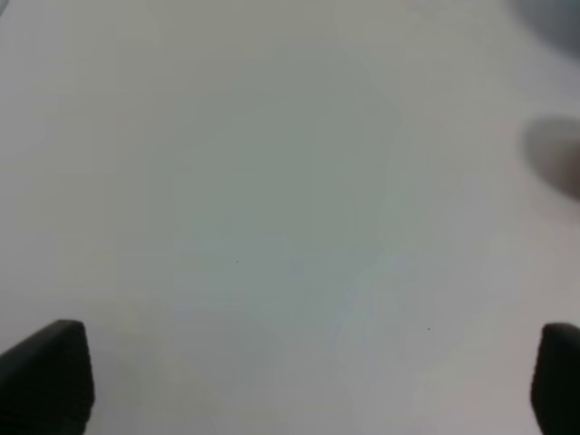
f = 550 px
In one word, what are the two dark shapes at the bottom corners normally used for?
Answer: gripping
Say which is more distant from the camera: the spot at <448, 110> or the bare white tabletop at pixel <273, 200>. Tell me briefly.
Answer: Looks like the spot at <448, 110>.
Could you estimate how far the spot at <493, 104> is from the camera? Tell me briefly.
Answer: Somewhere near 46.1 cm.
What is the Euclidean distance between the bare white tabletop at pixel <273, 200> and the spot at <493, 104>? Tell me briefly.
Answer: Around 20.9 cm, point to point.
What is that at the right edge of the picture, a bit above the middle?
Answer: A blurry dark, brownish rounded shape
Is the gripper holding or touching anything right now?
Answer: No, nothing visible
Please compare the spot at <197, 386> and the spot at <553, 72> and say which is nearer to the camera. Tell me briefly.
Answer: Should be the spot at <197, 386>.
